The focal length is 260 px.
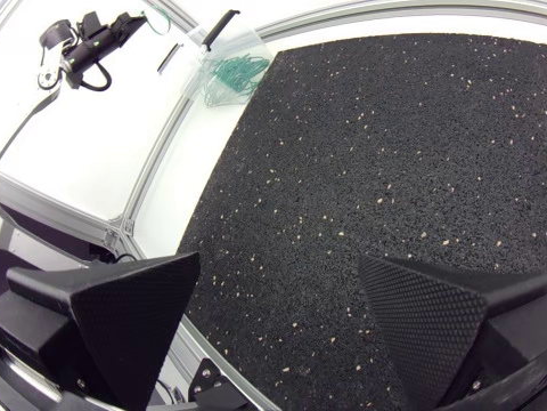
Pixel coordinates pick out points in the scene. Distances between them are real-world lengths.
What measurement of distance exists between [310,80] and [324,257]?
316mm

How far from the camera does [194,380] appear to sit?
1.024 ft

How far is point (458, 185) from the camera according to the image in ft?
0.73

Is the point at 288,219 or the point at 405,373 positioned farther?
the point at 288,219

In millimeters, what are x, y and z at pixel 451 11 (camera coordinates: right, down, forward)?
(320, -345, 282)

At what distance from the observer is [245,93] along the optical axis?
53.2 cm

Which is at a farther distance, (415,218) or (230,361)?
(230,361)

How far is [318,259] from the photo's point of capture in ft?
1.00

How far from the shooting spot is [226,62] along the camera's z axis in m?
0.49

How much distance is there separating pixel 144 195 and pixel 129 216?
84mm

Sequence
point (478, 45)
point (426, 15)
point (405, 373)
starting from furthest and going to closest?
point (426, 15)
point (478, 45)
point (405, 373)

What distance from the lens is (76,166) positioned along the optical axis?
2.001 ft

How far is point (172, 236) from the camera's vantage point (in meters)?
0.56

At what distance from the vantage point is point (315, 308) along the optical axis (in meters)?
0.28

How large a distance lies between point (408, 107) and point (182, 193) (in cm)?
50.7

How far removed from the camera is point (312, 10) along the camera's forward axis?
49.3 cm

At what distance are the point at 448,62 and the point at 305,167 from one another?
0.27 m

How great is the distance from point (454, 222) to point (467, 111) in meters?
0.14

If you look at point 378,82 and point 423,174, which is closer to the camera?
point 423,174

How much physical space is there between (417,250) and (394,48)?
32.1 cm

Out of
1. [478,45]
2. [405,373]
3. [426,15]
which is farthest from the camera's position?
[426,15]

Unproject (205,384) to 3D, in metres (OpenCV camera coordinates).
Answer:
(-0.098, 0.255, 0.297)

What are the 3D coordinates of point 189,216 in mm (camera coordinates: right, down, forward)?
(-179, 24, 536)
